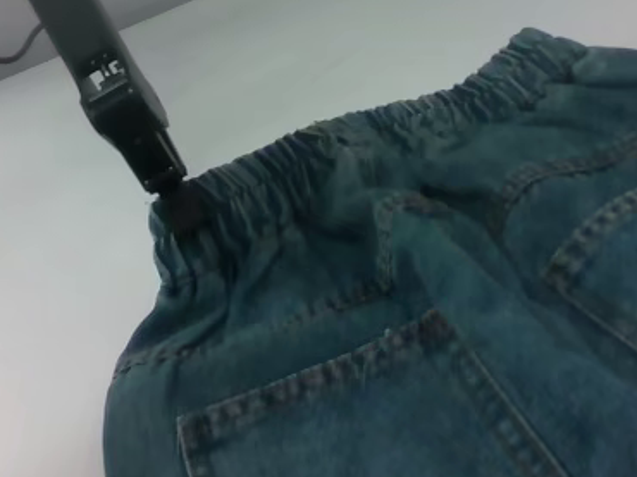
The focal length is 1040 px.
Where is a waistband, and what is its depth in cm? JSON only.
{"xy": [252, 195], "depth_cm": 50.2}
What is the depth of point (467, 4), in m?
0.679
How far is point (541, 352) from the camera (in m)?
0.366
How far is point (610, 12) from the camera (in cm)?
60.9
